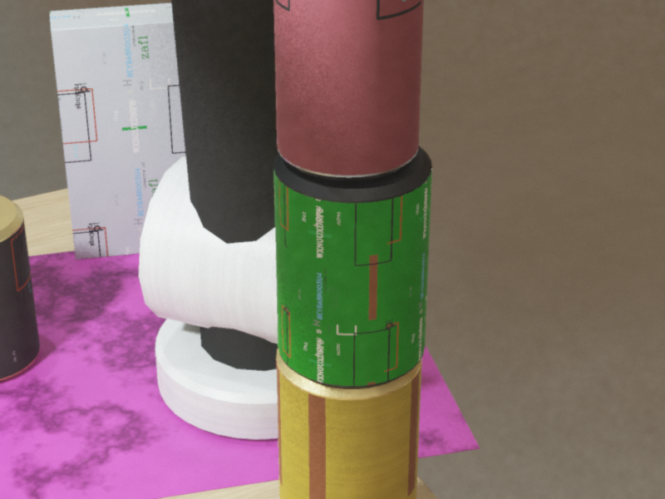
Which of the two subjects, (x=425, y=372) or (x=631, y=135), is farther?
(x=631, y=135)

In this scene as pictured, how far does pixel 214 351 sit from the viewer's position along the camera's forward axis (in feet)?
2.921

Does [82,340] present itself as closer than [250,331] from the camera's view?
No

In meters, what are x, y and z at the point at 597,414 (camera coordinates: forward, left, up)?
(2.028, -0.382, -0.238)

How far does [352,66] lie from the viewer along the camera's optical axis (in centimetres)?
60.0

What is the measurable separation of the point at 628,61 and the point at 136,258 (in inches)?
89.54

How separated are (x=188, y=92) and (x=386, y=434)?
0.233 m

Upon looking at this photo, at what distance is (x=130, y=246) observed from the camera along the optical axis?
1.072 metres

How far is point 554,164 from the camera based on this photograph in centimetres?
271.5

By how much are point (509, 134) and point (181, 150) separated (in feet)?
6.090

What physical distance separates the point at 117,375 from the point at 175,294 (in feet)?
0.354

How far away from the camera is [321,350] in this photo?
0.669 m

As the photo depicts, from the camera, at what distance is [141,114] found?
3.346 feet

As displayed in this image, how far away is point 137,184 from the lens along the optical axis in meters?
1.047

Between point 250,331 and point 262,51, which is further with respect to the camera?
point 250,331

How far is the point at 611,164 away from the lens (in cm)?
271.6

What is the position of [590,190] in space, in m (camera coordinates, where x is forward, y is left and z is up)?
(2.624, -0.482, 0.111)
